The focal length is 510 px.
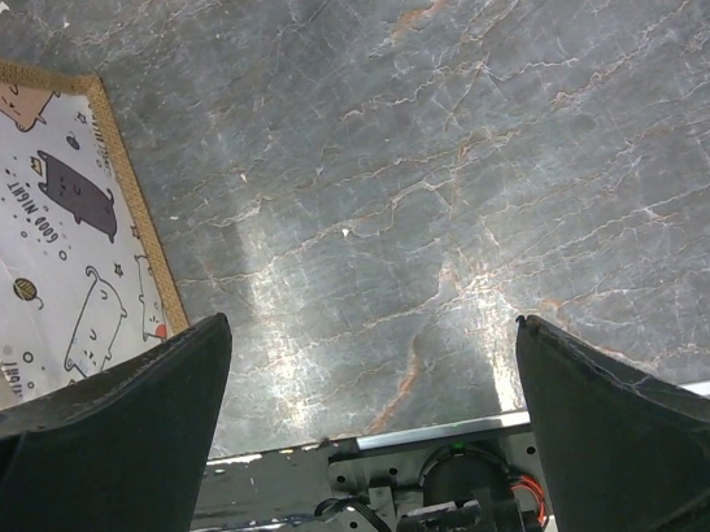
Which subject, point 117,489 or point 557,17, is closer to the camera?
point 117,489

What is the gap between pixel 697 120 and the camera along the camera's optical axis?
30.4 cm

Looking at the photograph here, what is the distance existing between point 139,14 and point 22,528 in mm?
353

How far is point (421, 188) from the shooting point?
337 millimetres

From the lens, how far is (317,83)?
334 millimetres

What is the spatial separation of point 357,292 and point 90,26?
0.25m

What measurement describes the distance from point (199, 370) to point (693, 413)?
0.10 m

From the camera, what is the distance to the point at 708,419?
6.9cm

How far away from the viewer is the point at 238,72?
1.114ft

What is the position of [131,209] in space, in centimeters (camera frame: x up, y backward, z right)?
(4.0, -36.3, -15.7)

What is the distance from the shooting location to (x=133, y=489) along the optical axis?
0.09 meters

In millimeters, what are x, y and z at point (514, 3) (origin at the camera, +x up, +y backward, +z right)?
(161, -307, 98)

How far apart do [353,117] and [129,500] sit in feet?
0.93

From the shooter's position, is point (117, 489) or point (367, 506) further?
point (367, 506)

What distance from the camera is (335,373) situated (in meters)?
0.37

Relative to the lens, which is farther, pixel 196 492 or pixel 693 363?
pixel 693 363

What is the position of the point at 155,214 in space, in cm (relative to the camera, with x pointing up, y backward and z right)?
(3.6, -36.7, -14.2)

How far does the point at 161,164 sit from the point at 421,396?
0.808 feet

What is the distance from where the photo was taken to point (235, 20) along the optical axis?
1.094ft

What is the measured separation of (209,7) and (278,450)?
0.32 m

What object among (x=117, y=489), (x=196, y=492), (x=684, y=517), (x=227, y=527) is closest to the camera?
(x=684, y=517)

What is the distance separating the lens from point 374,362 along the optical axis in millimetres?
364

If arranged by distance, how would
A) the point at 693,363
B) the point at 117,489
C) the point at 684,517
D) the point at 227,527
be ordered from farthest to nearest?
the point at 227,527
the point at 693,363
the point at 117,489
the point at 684,517
